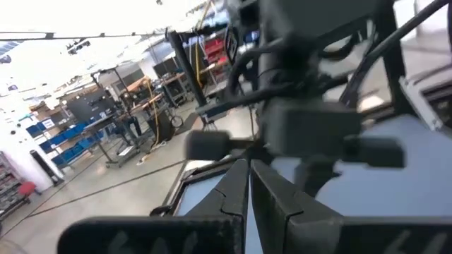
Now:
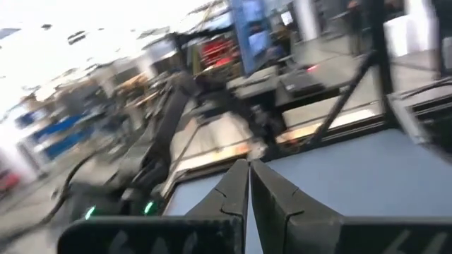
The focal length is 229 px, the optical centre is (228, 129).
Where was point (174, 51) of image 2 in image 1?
[175, 50]
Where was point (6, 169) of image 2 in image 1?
[22, 178]
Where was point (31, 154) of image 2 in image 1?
[45, 162]
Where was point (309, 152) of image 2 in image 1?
hidden
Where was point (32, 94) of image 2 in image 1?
[43, 102]
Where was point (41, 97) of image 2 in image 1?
[51, 105]
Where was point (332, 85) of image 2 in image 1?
[340, 73]
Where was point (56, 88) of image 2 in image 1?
[64, 95]
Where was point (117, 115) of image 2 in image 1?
[125, 118]
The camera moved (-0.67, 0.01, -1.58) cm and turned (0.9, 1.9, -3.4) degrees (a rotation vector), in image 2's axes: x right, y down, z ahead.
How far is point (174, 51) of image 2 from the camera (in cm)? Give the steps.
Match in image 1: (175, 50)
Lens distortion: small
Corrected for the turn = (175, 50) rotated by (-0.9, -1.9, 3.4) degrees = (172, 50)
Parallax in x = 172 − 174 = -2 px, too small to triangulate
Estimated depth ≈ 113.9 cm
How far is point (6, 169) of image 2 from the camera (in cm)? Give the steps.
Match in image 1: (22, 178)
Lens distortion: small
Corrected for the turn = (22, 178) rotated by (-0.9, -1.9, 3.4) degrees = (4, 170)
Parallax in x = 4 − 6 = -2 px, too small to triangulate
Estimated depth ≈ 452.6 cm
